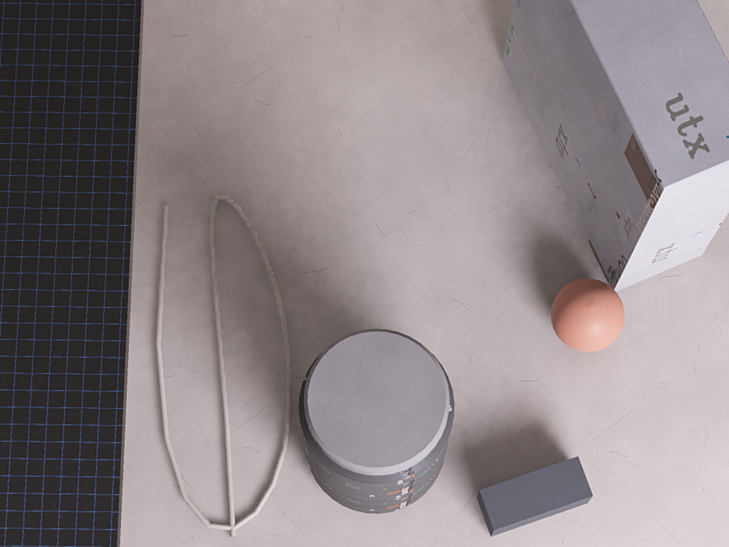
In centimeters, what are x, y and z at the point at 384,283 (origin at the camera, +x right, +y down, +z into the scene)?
(1.2, 0.6, 117.9)

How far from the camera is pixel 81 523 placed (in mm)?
1883

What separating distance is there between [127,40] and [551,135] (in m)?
0.93

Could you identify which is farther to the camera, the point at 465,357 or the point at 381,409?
the point at 465,357

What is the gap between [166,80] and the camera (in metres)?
1.21

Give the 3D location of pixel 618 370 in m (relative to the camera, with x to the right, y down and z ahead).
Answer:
(0.149, 0.057, 1.166)

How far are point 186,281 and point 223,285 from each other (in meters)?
0.02

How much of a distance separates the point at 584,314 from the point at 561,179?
97 millimetres

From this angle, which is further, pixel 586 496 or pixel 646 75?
pixel 586 496

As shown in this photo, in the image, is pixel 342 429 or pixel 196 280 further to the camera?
pixel 196 280

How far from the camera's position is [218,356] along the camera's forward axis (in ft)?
3.82

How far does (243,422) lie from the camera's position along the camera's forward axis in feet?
3.80

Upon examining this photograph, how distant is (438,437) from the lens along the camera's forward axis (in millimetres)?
1015

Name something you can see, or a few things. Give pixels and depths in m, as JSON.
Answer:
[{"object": "jar", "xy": [376, 420], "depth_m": 1.016}, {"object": "ball", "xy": [587, 315], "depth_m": 1.131}]

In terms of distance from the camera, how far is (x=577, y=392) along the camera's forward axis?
116.3 cm

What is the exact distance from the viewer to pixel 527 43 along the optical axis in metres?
1.13

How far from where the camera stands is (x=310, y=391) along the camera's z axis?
101.9 cm

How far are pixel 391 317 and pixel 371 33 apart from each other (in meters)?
0.18
